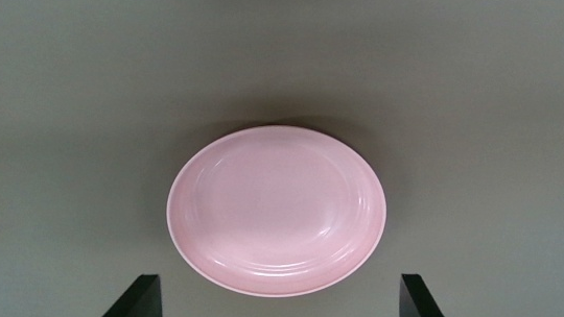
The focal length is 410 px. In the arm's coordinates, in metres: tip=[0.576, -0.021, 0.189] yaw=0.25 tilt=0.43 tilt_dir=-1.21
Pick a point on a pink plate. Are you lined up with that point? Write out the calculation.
Pink plate: at (275, 210)
Where the gripper would land: (280, 89)
Offset right in the picture ≈ -0.012 m
Offset up in the picture ≈ -0.122 m
Picture right, in the arm's axes = (cos(yaw), sin(yaw)) = (cos(0.25), sin(0.25)) = (0.969, 0.247)
Picture up, in the arm's axes = (-sin(yaw), cos(yaw)) = (-0.247, 0.969)
Move = offset right × picture right + offset up × picture up = -0.012 × (0.969, 0.247) + (-0.122) × (-0.247, 0.969) = (0.019, -0.121) m
Goal = tip + move = (0.576, -0.021) + (0.019, -0.121) = (0.595, -0.142) m
Length of the move = √(0.019² + (-0.121)²) = 0.122 m
Lined up (within 0.02 m)? 0.122 ≥ 0.02, so no
